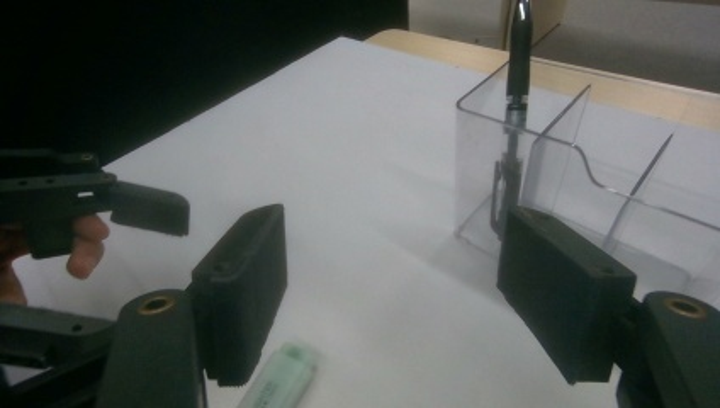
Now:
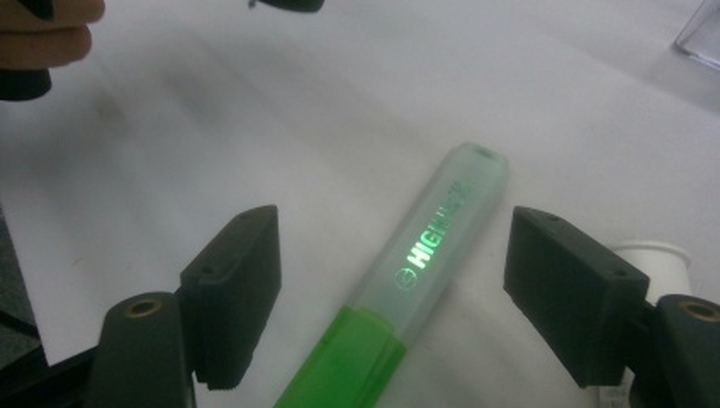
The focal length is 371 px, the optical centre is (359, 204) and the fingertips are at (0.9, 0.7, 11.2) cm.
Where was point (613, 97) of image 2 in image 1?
[406, 281]
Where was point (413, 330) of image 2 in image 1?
out of view
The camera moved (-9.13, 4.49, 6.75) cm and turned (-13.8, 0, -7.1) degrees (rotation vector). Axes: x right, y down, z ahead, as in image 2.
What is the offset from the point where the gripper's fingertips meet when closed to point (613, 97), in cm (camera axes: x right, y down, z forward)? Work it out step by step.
Same point in image 1: (406, 281)
Lens distortion: small
With the camera's turn undone = (406, 281) rotated by (13.8, 0, 7.1) degrees = (401, 196)
Parallax in x = 401 − 613 = -212 px
Pixels from centre = 401 − 359 = 42 px
Depth = (focal length × move right − pixels from centre × move ahead) / parallax = (371 × (-9.13) − 42 × 6.75) / (-212) = (-3387.23 − 283.5) / (-212) = -3670.73 / (-212) = 17.3 cm
Right of the camera ≈ 12.0 cm
Down from the camera ≈ -5.0 cm
From the fingertips = (right, down, depth) − fingertips = (12.0, -5.0, 17.3) − (0.9, 0.7, 11.2) = (11.1, -5.7, 6.1) cm
Would the fingertips close on that exact spot? no
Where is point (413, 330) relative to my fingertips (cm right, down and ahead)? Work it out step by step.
Same point in image 1: out of view, so can't triangulate
Depth by eye ≈ 11.3 cm
Right of the camera = (x − centre x) × depth / focal length = (413 − 359) × 11.3 / 371 = 1.6 cm
Down from the camera = (y − centre y) × depth / focal length = (330 − 204) × 11.3 / 371 = 3.8 cm
From the fingertips = (right, down, depth) − fingertips = (1.6, 3.8, 11.3) − (0.9, 0.7, 11.2) = (0.7, 3.1, 0.1) cm
Would the fingertips close on that exact spot? no
